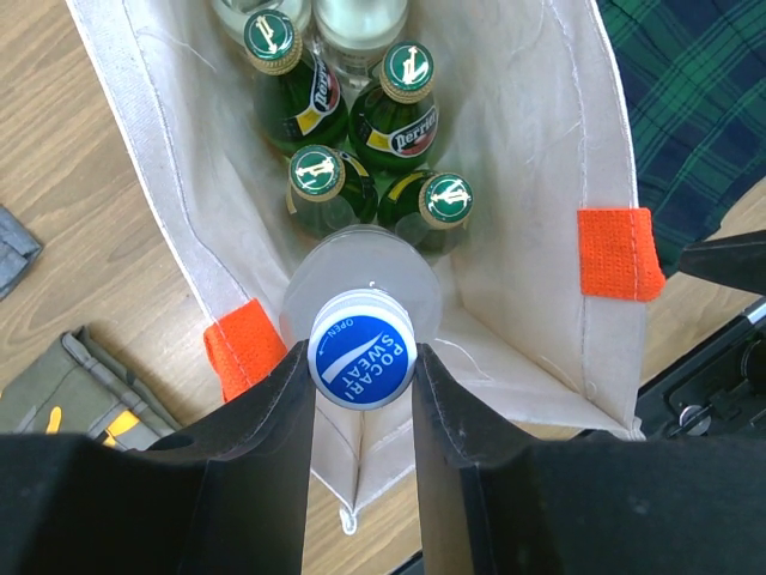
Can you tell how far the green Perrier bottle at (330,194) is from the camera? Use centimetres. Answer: 24.2 cm or so.
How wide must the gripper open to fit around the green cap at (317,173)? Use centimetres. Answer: Just about 2.7 cm.
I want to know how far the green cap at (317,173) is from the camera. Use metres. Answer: Looks like 0.236 m.
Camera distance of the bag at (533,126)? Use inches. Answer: 9.5 in, roughly.
